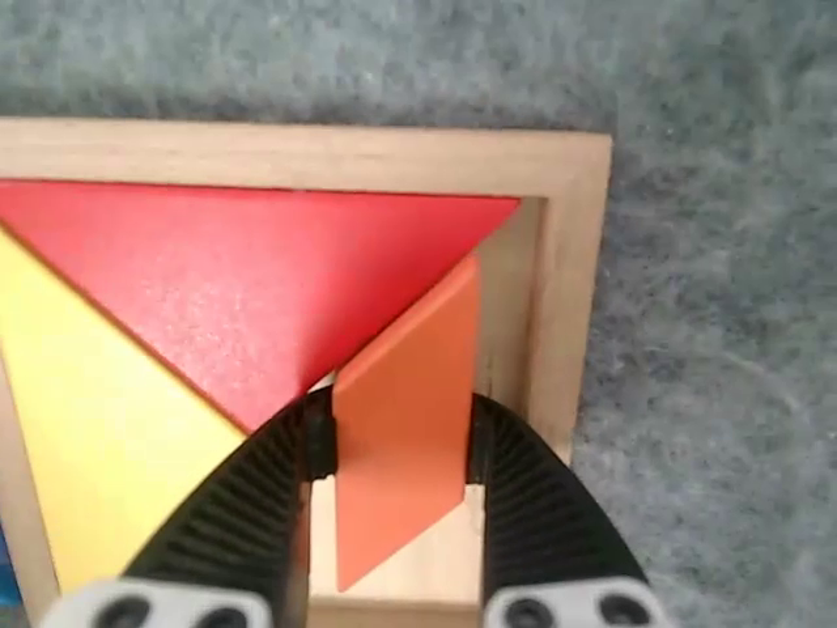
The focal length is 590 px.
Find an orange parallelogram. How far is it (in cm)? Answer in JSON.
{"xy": [403, 425], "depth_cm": 11.4}
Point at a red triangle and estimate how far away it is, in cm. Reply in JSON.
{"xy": [236, 275], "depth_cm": 11.4}
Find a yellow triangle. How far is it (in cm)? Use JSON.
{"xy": [93, 431], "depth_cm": 12.8}
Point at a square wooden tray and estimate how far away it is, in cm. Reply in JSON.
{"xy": [576, 261], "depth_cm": 10.7}
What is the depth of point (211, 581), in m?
0.08
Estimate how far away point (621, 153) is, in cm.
11.0
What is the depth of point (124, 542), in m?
0.14
